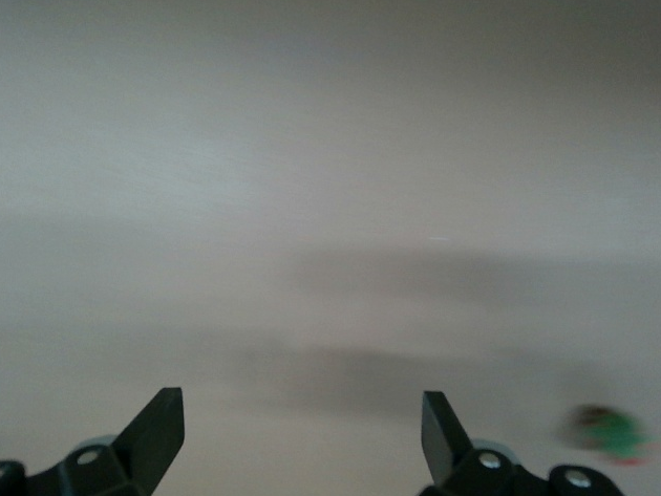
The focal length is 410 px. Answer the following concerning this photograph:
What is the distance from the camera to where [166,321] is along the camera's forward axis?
0.261 m

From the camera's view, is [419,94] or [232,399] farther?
[232,399]

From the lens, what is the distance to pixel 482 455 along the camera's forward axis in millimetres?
105

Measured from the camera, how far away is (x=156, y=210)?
25.4 centimetres

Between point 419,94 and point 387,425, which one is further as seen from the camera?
point 387,425

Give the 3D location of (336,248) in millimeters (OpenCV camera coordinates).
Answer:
(4, 0, 253)

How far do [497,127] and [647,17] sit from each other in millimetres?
105

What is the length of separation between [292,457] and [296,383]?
0.052 metres

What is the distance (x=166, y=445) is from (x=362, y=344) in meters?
0.146

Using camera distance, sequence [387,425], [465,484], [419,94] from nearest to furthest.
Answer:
[465,484]
[419,94]
[387,425]

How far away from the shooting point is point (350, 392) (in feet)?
0.860

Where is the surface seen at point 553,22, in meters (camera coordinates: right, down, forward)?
(0.132, -0.133, 0.237)

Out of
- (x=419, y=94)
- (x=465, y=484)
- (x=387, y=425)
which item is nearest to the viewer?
(x=465, y=484)

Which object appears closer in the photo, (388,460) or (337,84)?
(337,84)

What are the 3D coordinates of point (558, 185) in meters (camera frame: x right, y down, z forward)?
(0.140, -0.039, 0.247)

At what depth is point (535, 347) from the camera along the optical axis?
0.844 feet

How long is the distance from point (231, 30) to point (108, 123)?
0.308ft

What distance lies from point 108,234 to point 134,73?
0.328ft

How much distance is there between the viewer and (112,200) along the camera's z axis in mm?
254

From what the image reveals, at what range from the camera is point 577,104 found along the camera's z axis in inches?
9.51

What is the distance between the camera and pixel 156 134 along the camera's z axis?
249mm

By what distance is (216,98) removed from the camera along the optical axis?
0.807 feet

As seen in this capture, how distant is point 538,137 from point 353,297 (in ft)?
0.490
